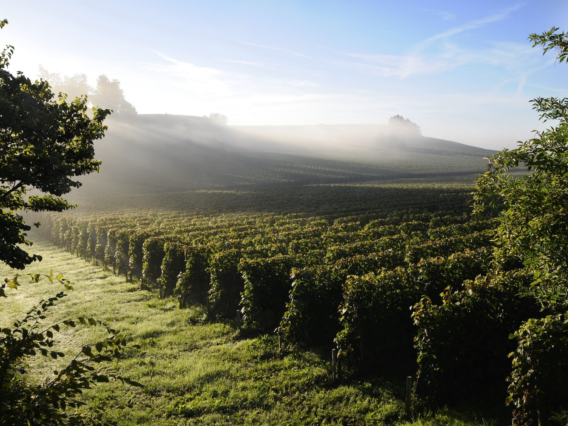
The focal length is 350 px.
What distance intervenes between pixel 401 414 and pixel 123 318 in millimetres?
11891

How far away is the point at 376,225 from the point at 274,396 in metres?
17.3

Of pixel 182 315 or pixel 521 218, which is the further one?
pixel 182 315

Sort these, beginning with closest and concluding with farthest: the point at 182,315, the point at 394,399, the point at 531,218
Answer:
the point at 531,218 → the point at 394,399 → the point at 182,315

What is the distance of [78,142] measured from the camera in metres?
9.75

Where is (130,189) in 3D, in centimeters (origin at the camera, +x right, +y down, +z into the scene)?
(-3038, -458, 6938)

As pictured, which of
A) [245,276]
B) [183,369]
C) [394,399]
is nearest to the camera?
[394,399]

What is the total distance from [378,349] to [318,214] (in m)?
23.8

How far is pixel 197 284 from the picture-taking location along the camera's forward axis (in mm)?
16173

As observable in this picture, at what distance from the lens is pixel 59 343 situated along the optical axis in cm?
1264

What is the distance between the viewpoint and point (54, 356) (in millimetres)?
2965

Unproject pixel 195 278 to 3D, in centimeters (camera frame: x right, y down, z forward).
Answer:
(-402, 300, 1589)

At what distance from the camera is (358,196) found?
47.7 m

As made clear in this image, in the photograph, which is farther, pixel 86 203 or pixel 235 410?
pixel 86 203

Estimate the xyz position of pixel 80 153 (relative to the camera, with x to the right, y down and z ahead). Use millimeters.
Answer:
(-5640, -1658, 9776)

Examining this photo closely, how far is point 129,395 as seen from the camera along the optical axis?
9314 millimetres

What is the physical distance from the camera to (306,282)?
10959 millimetres

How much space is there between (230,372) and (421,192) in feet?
146

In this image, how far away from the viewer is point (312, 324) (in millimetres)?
10875

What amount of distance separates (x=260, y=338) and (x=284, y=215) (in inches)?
804

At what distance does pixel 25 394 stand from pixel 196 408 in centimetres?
604

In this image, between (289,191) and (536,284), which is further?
(289,191)

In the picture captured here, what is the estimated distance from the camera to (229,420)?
26.3ft
